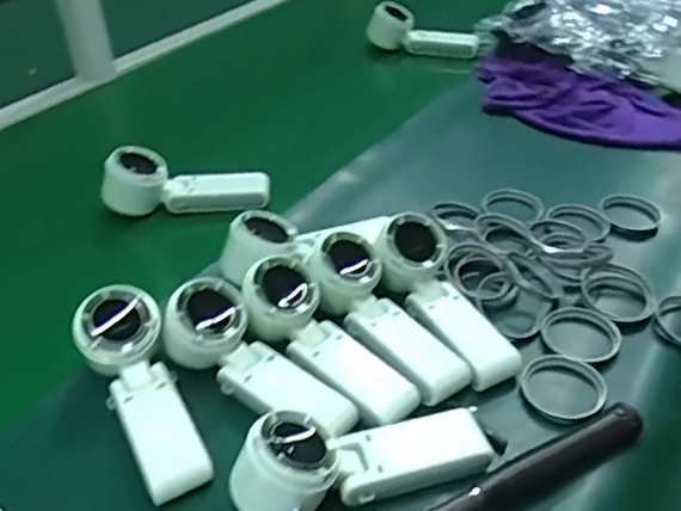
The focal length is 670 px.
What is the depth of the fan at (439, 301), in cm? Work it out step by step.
Edge pixels: (389, 218), (495, 385)
Real size ≈ 16.0 cm
Size in pixels = √((495 − 389)² + (385 − 218)²) = 198 px
Distance = focal length × real size ÷ size in pixels = 670 × 16.0 ÷ 198 = 54.1 cm
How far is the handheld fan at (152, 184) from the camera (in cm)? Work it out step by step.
Edge pixels: (102, 177), (269, 198)
Real size ≈ 17.5 cm
Size in pixels = √((269 − 102)² + (198 − 177)²) = 168 px
Distance = focal length × real size ÷ size in pixels = 670 × 17.5 ÷ 168 = 69.8 cm
